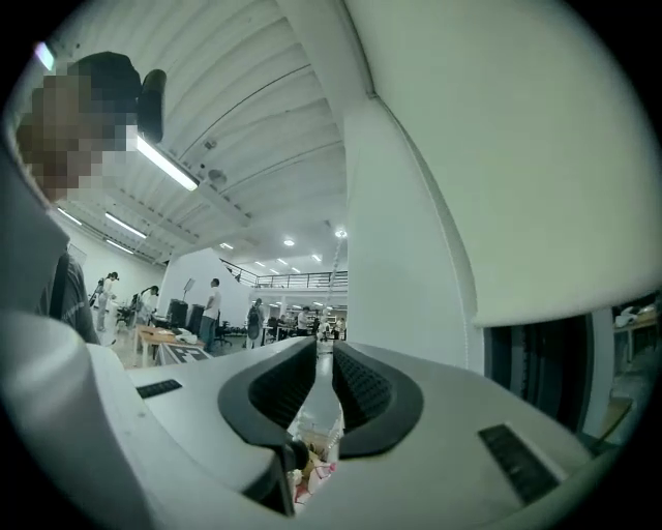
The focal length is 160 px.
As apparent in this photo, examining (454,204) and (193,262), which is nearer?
(454,204)

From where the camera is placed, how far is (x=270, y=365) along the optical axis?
64 millimetres

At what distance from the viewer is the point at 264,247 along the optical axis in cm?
378.9

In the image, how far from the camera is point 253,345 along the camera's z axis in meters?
3.441

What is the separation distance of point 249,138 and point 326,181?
2.963 ft

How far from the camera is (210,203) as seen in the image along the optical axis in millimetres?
1730

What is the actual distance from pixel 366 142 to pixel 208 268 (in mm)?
5075

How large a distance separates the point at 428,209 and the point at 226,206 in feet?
7.971

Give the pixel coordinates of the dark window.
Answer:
(537, 362)

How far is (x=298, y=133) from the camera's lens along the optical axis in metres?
1.111

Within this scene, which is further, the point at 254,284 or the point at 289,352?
the point at 254,284

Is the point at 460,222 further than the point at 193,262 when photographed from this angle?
No

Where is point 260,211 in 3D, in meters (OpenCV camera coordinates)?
(-1.011, -0.791, 2.154)

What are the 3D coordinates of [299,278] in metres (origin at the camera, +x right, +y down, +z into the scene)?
(-0.839, 0.418, 4.518)

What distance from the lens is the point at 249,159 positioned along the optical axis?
134.1 centimetres

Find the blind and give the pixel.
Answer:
[537, 155]

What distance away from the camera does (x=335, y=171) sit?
1.496 metres

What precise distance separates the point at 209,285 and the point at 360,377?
5.238 m

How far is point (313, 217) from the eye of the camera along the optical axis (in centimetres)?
189.6
